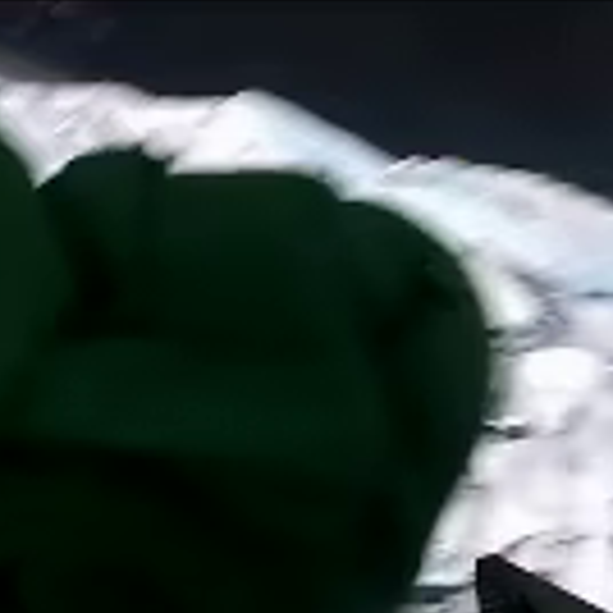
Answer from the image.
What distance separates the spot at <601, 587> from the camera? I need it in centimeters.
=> It's 34 cm away.
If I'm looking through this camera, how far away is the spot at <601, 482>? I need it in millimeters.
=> Close to 347 mm.
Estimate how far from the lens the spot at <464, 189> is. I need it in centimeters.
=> That's 36 cm.
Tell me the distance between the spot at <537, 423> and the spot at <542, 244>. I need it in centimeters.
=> I'd say 6 cm.
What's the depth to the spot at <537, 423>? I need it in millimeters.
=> Depth: 346 mm.
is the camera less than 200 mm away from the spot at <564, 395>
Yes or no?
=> No.
